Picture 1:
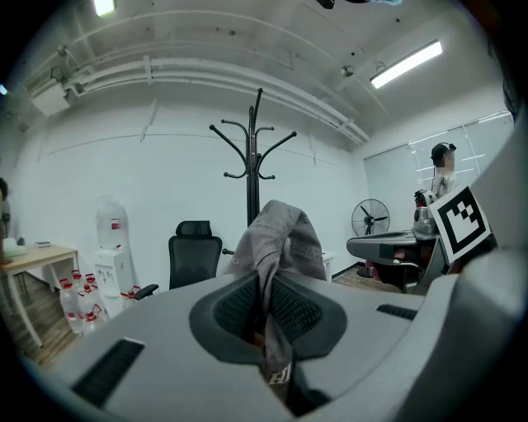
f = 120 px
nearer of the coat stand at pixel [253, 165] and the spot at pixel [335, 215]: The coat stand at pixel [253, 165]
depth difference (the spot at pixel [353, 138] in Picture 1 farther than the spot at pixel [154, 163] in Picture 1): 3.2 feet
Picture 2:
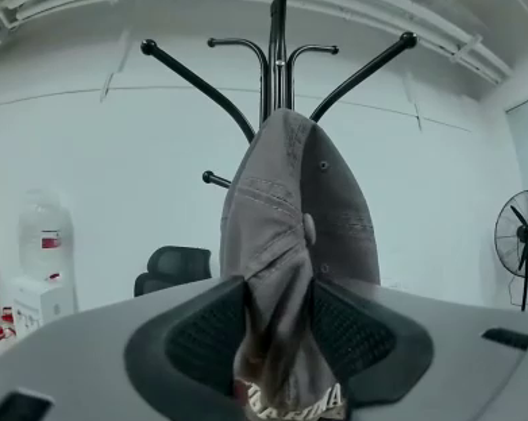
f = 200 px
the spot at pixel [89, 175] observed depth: 3.7 feet
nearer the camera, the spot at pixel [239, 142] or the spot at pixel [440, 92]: The spot at pixel [239, 142]
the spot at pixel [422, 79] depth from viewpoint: 4.9 feet
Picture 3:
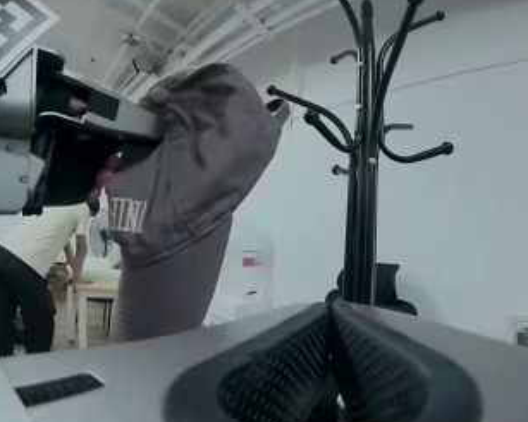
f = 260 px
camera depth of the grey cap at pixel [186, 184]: 0.7 feet
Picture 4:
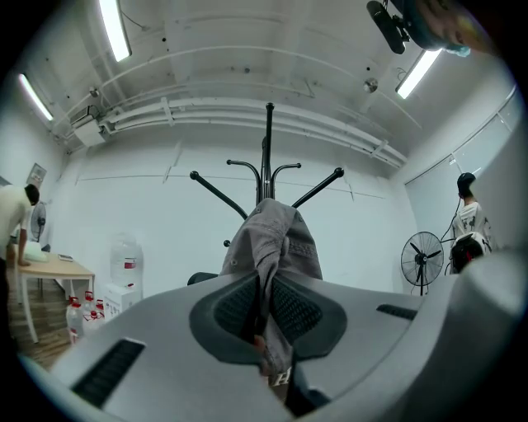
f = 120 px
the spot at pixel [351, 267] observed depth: 4.1 feet
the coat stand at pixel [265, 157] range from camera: 1.2 feet
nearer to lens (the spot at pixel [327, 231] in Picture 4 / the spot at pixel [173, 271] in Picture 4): The spot at pixel [173, 271] in Picture 4
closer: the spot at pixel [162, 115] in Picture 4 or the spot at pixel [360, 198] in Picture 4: The spot at pixel [162, 115] in Picture 4
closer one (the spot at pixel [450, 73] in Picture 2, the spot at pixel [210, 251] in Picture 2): The spot at pixel [210, 251] in Picture 2
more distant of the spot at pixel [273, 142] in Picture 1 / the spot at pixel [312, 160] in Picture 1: The spot at pixel [312, 160] in Picture 1
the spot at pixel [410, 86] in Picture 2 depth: 4.8 feet
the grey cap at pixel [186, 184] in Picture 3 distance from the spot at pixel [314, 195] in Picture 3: 5.0 feet
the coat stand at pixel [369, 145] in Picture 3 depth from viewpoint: 1.3 feet
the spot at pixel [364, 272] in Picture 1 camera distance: 6.3 feet
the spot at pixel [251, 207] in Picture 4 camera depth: 4.5 feet
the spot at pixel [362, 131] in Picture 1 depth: 6.1 feet
